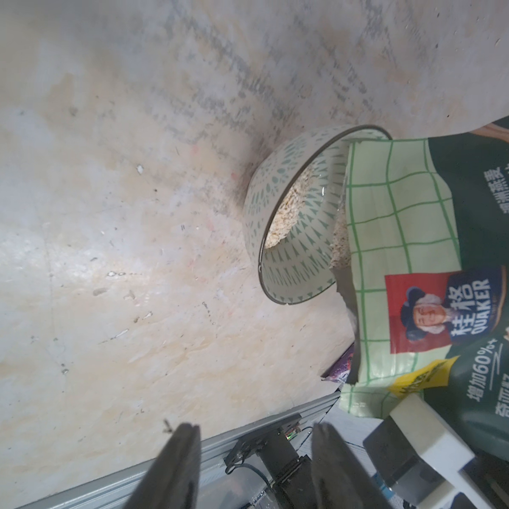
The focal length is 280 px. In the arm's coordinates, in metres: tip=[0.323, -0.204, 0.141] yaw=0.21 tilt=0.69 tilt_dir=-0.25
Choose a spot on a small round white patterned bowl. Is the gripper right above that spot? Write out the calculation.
Small round white patterned bowl: pixel (262, 194)
Spot straight below the gripper: (121, 235)
Gap right in the picture ≈ 0.069 m
Gap up in the picture ≈ 0.024 m
Picture right, in the arm's axes = (cos(yaw), sin(yaw)) = (cos(0.21), sin(0.21)) = (0.978, 0.208)
Picture up, in the arm's axes = (-sin(yaw), cos(yaw)) = (-0.208, 0.978)
Move = gap right * picture right + gap up * picture up = 0.069 * (0.978, 0.208) + 0.024 * (-0.208, 0.978) = (0.062, 0.038) m
Goal = tip + move = (0.323, -0.204) + (0.062, 0.038) = (0.385, -0.166) m
Length of the move = sqrt(0.062^2 + 0.038^2) = 0.073 m
Lined up (within 0.02 m)? 0.073 >= 0.02, so no
